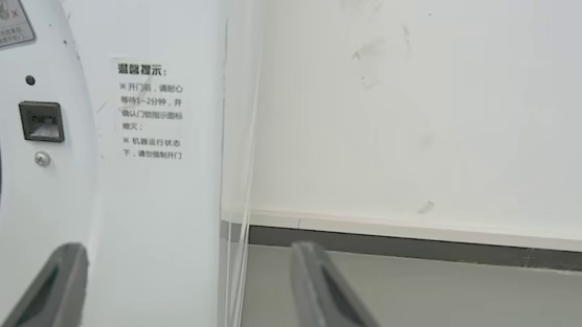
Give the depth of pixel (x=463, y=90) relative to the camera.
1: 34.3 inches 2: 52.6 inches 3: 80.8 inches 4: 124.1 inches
1
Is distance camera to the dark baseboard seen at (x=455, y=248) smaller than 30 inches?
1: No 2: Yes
1
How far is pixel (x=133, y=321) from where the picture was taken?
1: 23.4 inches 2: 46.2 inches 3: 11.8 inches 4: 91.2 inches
3
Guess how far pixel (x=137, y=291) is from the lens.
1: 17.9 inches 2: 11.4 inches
2
